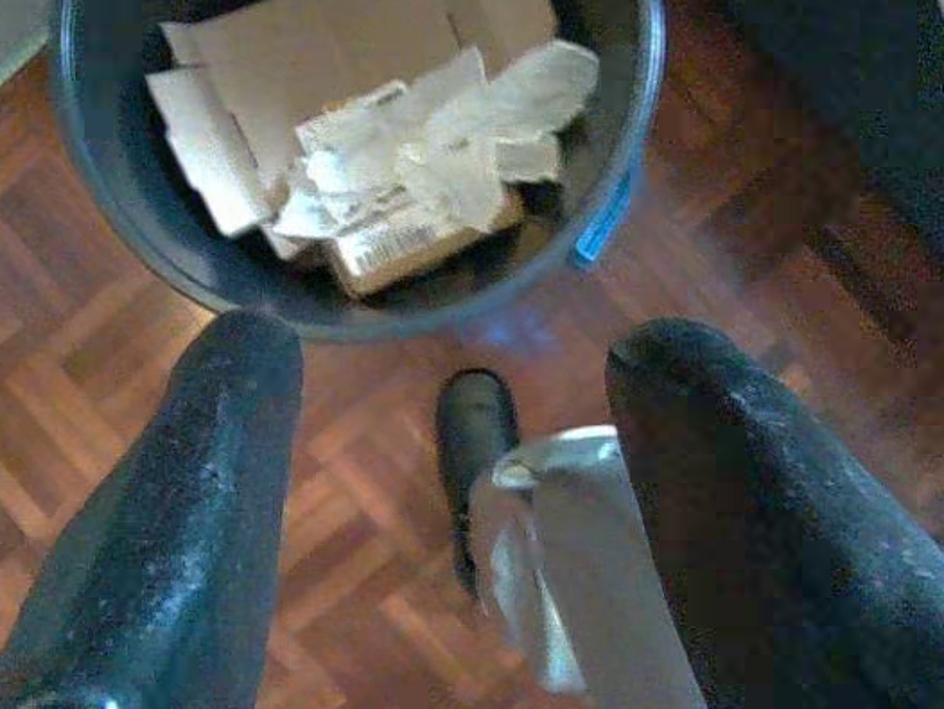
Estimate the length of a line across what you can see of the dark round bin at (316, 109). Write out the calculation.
Actual size ≈ 29.3 cm
Edges: (58, 109), (652, 109)
Size in pixels = 652 − 58 = 594 px
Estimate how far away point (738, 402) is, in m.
0.07
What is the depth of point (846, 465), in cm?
6.6
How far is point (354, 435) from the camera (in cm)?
63.2
